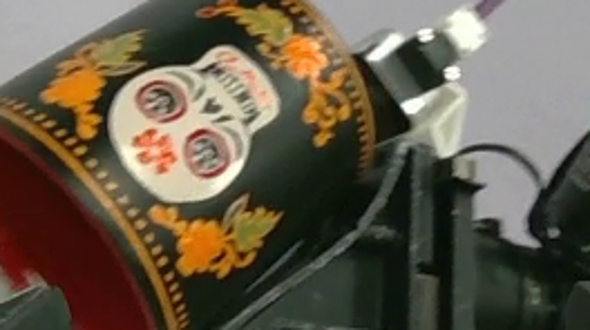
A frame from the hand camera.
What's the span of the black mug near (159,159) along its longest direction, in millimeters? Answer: 145 mm.
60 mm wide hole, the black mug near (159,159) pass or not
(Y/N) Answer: N.
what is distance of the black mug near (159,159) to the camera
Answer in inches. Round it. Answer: 10 in.
